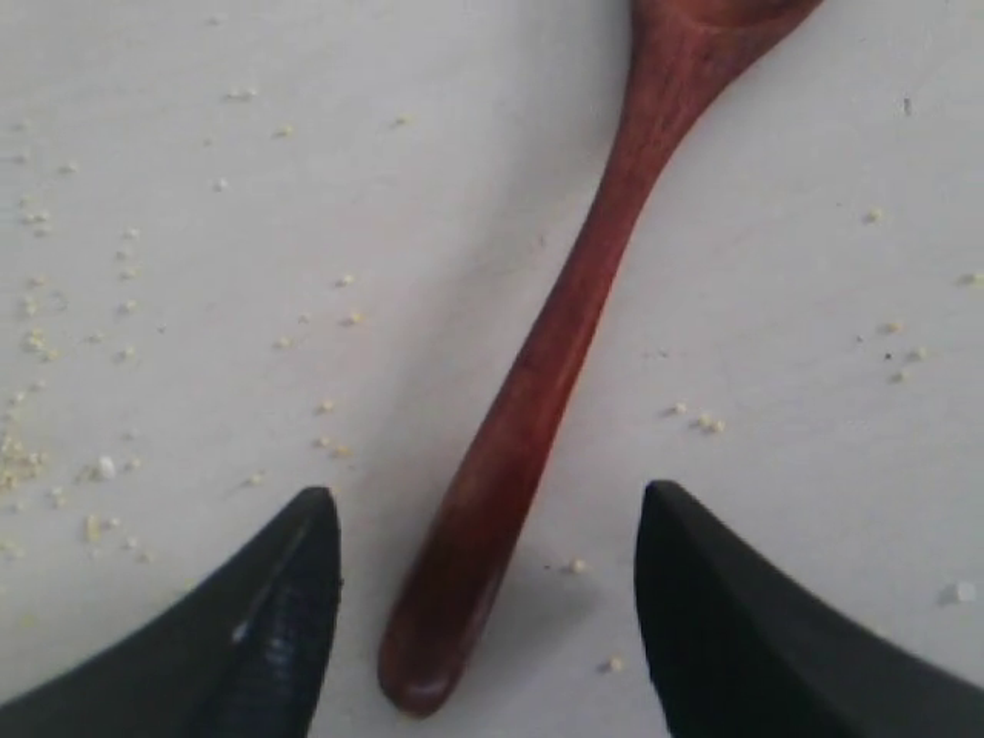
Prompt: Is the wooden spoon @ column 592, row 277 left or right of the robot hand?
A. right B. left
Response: A. right

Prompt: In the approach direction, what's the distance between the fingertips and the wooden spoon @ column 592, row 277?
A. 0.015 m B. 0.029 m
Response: B. 0.029 m

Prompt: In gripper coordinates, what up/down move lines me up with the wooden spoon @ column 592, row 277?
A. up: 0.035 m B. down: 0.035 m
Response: A. up: 0.035 m

